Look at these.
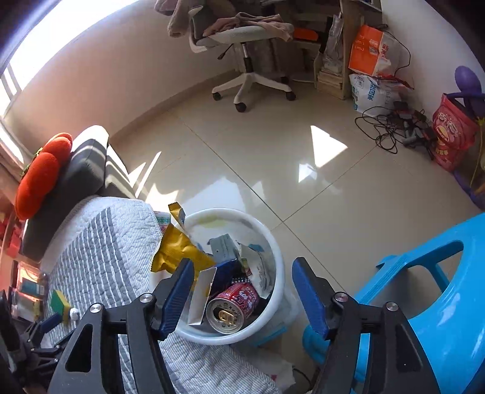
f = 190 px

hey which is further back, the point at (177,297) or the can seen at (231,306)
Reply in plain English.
Out of the point at (177,297) and the can seen at (231,306), the one further from the camera is the can seen at (231,306).
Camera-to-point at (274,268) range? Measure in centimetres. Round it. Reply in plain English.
The point at (274,268) appears at a camera distance of 23 centimeters.
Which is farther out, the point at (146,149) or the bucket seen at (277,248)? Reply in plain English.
Depth comparison of the point at (146,149) and the bucket seen at (277,248): the farther is the point at (146,149).
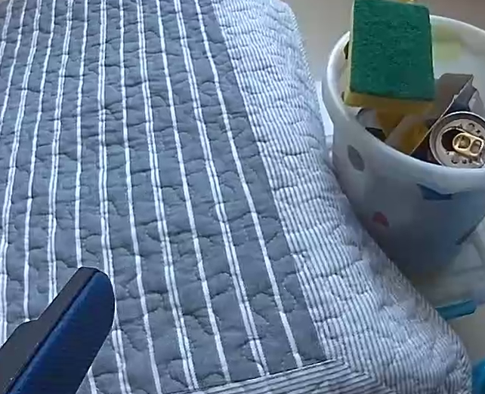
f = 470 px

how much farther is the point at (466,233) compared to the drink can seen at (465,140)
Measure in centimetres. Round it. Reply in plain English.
The distance from the camera to the point at (466,233) exceeds that to the drink can seen at (465,140) by 8 centimeters.
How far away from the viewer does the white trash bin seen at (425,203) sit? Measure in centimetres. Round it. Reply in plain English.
The distance between the lens and the white trash bin seen at (425,203) is 32 centimeters.
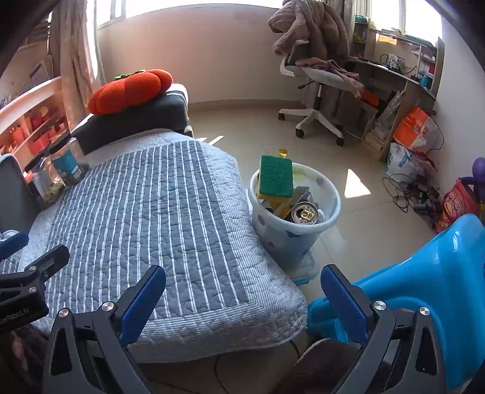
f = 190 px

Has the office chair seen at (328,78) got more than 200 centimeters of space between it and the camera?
Nope
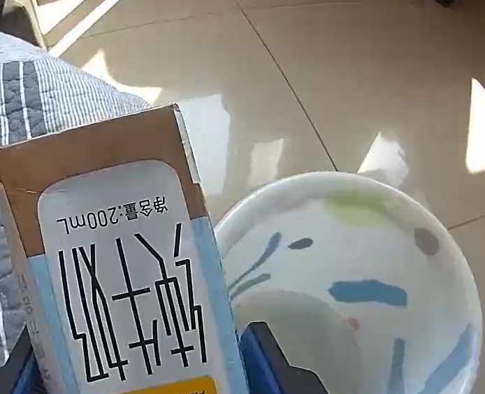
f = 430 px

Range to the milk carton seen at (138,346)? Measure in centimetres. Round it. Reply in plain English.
Measured from the camera, the milk carton seen at (138,346) is 9 centimeters away.
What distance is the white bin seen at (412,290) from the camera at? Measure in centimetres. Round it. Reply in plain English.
The white bin seen at (412,290) has a depth from the camera of 31 centimeters.
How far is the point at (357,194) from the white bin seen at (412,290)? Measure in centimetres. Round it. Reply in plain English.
The distance separating the point at (357,194) and the white bin seen at (412,290) is roughly 9 centimeters.
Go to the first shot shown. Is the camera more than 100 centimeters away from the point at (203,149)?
Nope
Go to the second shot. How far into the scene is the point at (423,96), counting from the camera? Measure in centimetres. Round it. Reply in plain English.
The camera sees the point at (423,96) at a depth of 29 centimeters.
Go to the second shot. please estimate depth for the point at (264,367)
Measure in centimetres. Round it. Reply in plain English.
From the lens, the point at (264,367) is about 27 centimeters away.
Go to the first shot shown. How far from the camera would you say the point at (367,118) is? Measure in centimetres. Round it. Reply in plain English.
Seen from the camera, the point at (367,118) lies at a depth of 77 centimeters.
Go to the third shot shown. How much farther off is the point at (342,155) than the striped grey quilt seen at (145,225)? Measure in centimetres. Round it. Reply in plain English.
Subtracting the depth of the striped grey quilt seen at (145,225) from that of the point at (342,155) gives 74 centimeters.
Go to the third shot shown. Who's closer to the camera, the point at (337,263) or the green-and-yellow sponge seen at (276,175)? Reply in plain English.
Between the point at (337,263) and the green-and-yellow sponge seen at (276,175), the one closer to the camera is the green-and-yellow sponge seen at (276,175).
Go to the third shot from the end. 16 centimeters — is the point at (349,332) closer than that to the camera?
Nope
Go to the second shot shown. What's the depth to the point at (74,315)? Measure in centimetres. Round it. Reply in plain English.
The distance from the camera to the point at (74,315) comes out to 10 centimeters.
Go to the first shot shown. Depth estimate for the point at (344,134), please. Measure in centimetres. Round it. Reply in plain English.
The point at (344,134) lies at roughly 74 centimeters from the camera.
